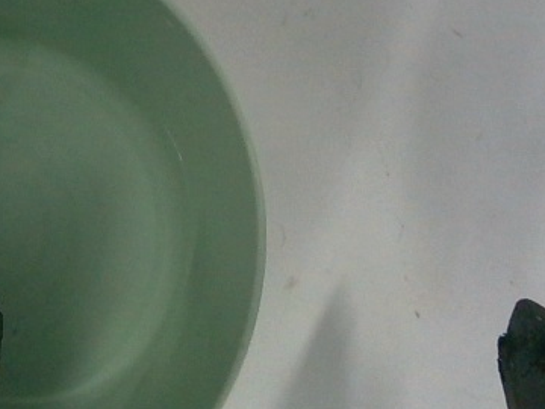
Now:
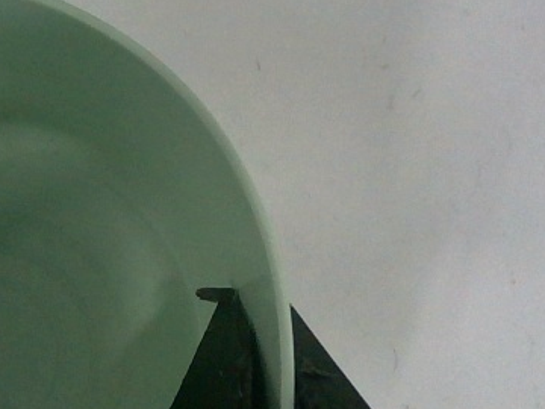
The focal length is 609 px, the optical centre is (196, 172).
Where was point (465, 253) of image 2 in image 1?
[346, 149]
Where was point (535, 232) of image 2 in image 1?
[407, 132]
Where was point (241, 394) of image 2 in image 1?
on the gripper
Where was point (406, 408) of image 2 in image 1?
[291, 279]
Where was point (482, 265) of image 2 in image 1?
[360, 159]
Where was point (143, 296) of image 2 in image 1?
[63, 172]
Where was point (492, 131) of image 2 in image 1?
[373, 46]
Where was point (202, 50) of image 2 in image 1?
out of view
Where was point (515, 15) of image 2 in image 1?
out of view
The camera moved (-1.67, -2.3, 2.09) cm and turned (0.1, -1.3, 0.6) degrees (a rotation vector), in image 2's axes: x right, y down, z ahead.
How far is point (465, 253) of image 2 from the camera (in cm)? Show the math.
Same point in image 1: (346, 149)
Lens distortion: small
With the camera's turn undone = (346, 149) rotated by (-0.1, 1.3, -0.6) degrees = (360, 148)
Shift in x = 360 - 465 = -105 px
Pixels from centre = 360 - 196 = 164 px
Depth = (focal length × move right - pixels from centre × move ahead) / shift = (609 × (-1.67) - 164 × 2.09) / (-105) = (-1017.03 - 342.76) / (-105) = -1359.79 / (-105) = 13.0 cm
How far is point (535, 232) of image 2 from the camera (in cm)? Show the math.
Same point in image 1: (407, 132)
Lens distortion: small
With the camera's turn undone = (407, 132) rotated by (-0.1, 1.3, -0.6) degrees = (422, 130)
Shift in x = 422 - 535 = -113 px
Pixels from centre = 422 - 196 = 226 px
Depth = (focal length × move right - pixels from centre × move ahead) / shift = (609 × (-1.67) - 226 × 2.09) / (-113) = (-1017.03 - 472.34) / (-113) = -1489.37 / (-113) = 13.2 cm
